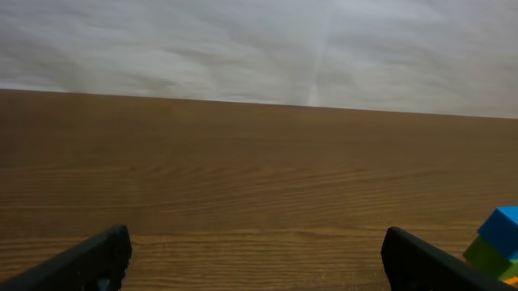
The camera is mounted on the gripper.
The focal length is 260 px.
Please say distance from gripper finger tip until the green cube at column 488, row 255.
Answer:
9.2 in
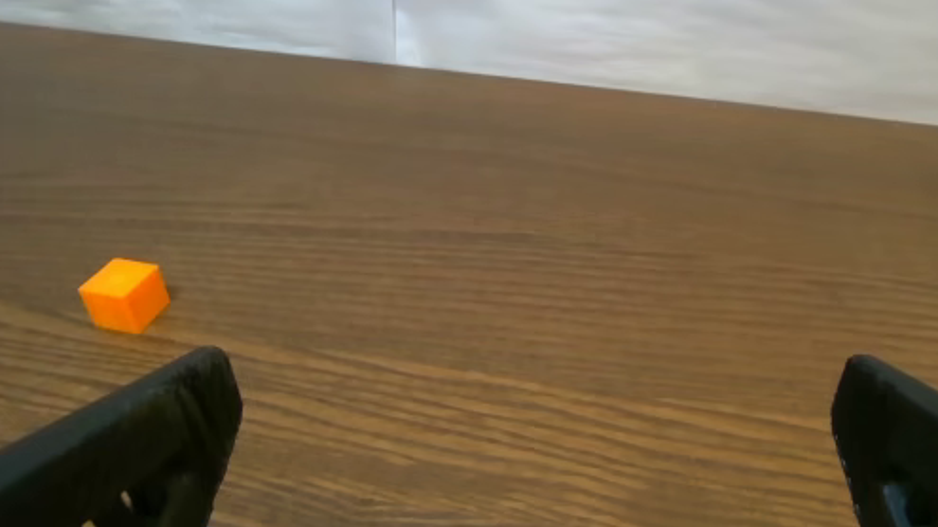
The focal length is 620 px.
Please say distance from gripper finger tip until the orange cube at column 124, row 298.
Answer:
11.6 in
